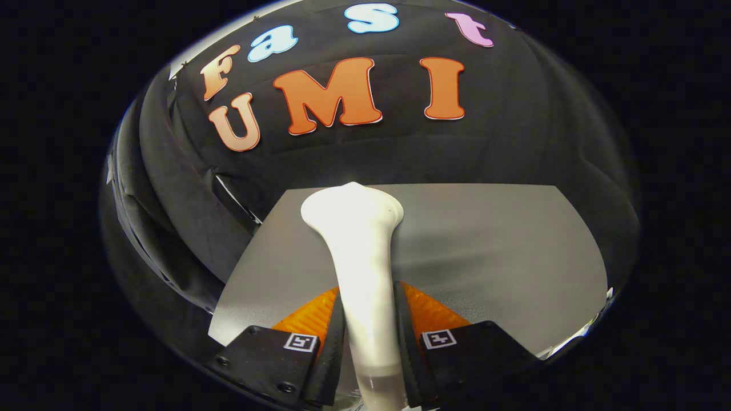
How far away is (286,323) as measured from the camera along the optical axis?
7.8 cm

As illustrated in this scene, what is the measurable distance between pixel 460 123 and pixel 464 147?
0.424 feet

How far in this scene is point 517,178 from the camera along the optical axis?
761 mm

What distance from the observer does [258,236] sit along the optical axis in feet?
0.762

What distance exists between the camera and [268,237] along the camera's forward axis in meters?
0.227

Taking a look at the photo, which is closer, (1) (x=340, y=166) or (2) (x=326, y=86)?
(2) (x=326, y=86)

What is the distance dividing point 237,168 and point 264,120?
0.322m

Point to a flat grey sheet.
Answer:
[490,245]

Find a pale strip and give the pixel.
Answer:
(577,334)

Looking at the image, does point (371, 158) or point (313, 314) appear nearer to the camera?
point (313, 314)

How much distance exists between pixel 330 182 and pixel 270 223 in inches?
21.26

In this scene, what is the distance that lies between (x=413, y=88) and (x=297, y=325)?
76.8cm

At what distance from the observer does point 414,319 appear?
0.280 ft

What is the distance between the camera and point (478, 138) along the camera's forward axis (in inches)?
25.79

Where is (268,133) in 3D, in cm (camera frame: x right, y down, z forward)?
(-42.3, -35.5, 61.0)

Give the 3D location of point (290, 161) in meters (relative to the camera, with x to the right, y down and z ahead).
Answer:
(-0.340, -0.232, 0.702)

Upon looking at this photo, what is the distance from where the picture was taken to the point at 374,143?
2.199ft

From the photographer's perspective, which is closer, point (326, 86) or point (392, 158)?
point (326, 86)

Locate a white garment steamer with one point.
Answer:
(363,257)

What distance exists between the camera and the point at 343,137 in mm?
647
